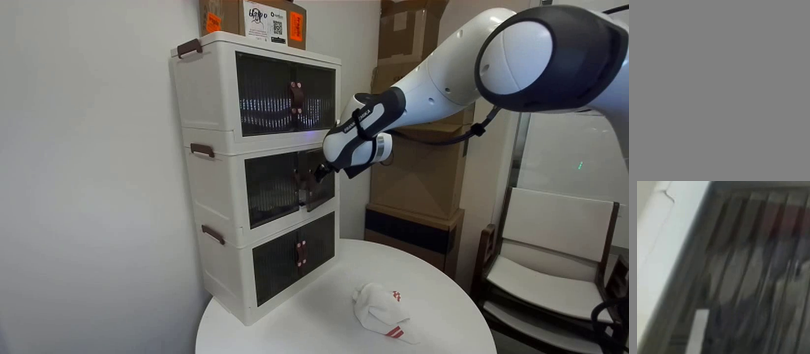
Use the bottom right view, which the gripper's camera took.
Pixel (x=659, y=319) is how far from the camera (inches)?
about 8.4 in
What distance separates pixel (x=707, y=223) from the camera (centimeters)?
about 24.8 cm
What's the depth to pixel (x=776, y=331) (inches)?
about 8.0 in
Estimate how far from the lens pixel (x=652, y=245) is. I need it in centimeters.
about 24.0 cm
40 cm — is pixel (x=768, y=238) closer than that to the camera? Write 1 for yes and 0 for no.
1
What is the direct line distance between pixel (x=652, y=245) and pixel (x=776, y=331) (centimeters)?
about 8.7 cm
